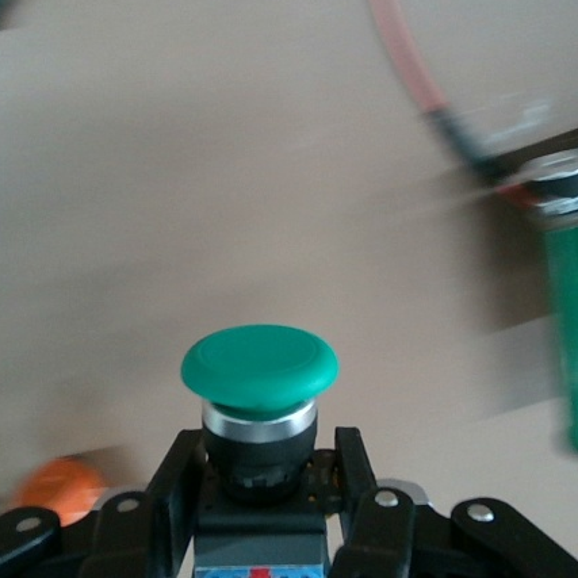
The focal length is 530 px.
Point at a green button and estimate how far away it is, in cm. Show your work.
Pixel: (261, 368)
Opposite edges: (182, 369), (337, 369)
Size in pixels = 337 − 182 = 155 px
Real size ≈ 4.0 cm
Distance = focal length × real size ÷ size in pixels = 530 × 4.0 ÷ 155 = 13.7 cm
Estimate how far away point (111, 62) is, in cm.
25.0
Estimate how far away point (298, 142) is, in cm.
27.6
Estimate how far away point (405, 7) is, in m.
0.25
